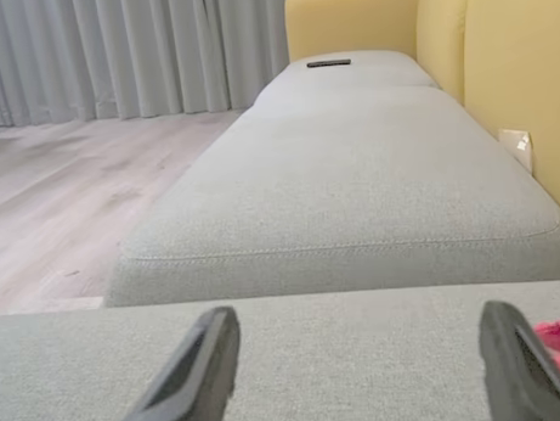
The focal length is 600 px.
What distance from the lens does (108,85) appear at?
402.7 centimetres

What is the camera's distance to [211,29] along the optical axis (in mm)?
3846

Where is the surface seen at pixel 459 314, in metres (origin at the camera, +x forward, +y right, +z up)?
(0.394, 0.123, -0.071)

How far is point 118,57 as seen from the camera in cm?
395.5

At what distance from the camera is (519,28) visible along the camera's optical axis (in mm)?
1004

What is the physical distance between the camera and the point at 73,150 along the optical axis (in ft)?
10.485

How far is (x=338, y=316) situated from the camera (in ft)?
1.345

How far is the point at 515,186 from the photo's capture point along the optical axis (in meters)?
0.733

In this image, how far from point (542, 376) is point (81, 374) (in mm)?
336

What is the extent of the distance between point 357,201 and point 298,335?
0.354 meters

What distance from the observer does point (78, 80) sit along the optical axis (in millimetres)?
4037

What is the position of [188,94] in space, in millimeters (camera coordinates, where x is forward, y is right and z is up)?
(3976, -563, 723)

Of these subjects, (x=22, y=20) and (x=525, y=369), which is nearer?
(x=525, y=369)

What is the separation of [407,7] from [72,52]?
222.1 centimetres

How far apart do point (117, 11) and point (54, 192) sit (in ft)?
6.098

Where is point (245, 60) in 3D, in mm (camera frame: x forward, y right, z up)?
(3881, -199, 922)

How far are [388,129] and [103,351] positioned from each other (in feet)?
2.428

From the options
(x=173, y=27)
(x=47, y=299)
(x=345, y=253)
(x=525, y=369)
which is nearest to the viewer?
(x=525, y=369)

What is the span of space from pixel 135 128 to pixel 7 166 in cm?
80.2

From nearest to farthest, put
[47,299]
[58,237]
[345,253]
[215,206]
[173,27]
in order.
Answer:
1. [345,253]
2. [215,206]
3. [47,299]
4. [58,237]
5. [173,27]

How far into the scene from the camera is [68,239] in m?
1.852

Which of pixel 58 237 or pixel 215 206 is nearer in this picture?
pixel 215 206

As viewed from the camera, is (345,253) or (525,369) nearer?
(525,369)
